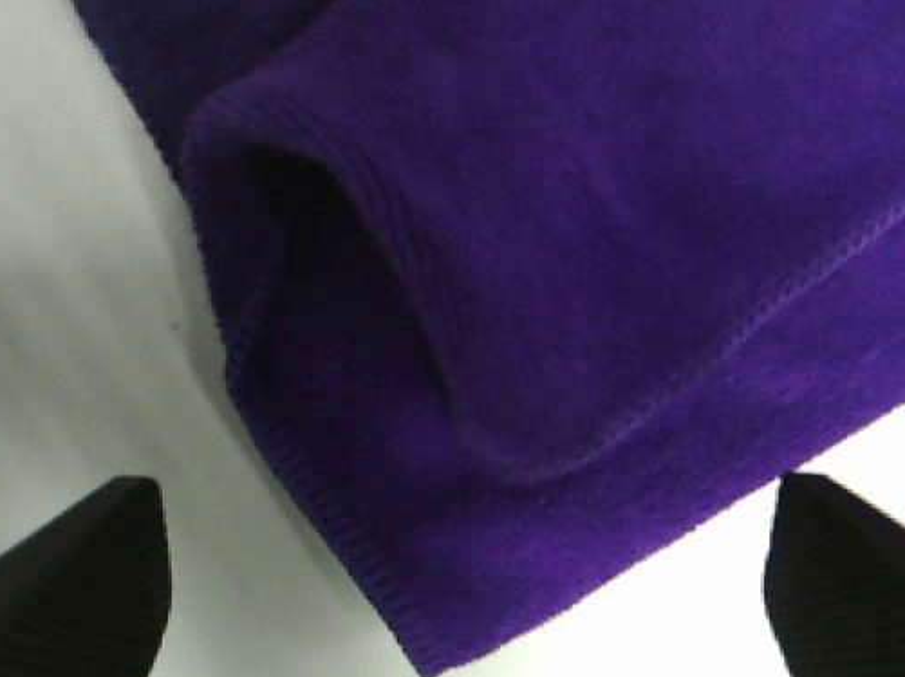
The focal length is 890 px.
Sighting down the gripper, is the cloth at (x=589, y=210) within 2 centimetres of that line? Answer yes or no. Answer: No.
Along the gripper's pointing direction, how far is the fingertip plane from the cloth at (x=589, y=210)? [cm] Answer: 4.6 centimetres.
